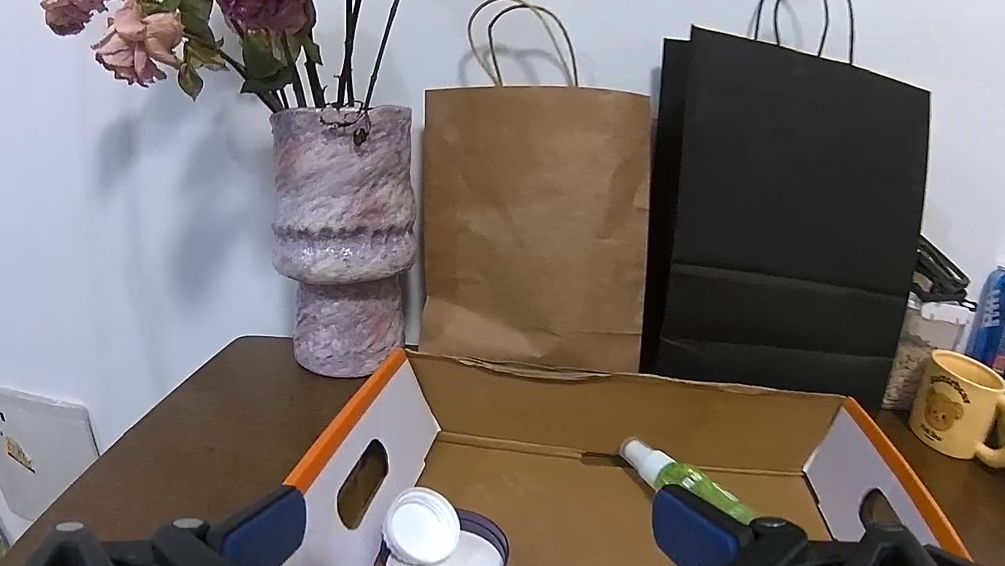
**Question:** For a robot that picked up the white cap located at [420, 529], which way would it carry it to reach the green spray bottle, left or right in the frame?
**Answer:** right

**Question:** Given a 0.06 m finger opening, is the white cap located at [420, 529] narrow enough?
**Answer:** Yes

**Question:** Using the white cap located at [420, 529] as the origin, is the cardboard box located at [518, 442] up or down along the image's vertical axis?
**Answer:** up

